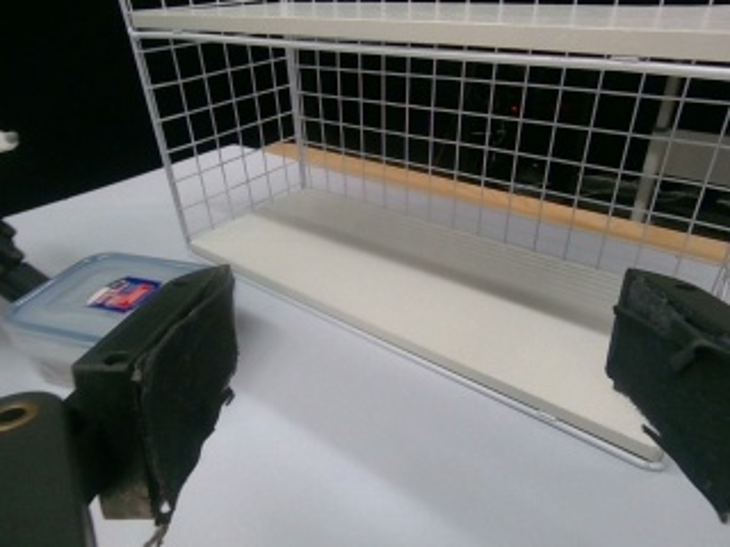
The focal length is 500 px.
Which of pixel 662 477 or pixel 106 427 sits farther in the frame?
pixel 662 477

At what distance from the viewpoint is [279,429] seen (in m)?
0.282

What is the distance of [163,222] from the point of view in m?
0.526

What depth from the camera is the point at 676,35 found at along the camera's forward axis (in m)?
0.174

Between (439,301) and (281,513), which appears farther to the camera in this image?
(439,301)

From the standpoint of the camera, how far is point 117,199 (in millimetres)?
584

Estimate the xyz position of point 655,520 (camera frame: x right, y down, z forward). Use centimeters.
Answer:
(13.5, 11.5, 22.5)

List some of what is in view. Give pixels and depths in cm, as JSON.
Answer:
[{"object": "box", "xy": [94, 301], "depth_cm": 31.1}]

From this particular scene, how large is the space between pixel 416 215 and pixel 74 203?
1.312 ft

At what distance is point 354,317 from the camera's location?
0.349 metres

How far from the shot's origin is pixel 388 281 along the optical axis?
0.385 metres

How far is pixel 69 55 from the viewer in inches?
32.24

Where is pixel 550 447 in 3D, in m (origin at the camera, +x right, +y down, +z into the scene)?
(0.100, 0.093, 0.263)

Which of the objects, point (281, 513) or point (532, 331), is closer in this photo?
point (281, 513)

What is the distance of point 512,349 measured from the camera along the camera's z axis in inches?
12.20

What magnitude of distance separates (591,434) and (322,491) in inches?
5.75

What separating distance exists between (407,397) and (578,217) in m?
0.321

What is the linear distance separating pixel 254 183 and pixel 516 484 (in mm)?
467
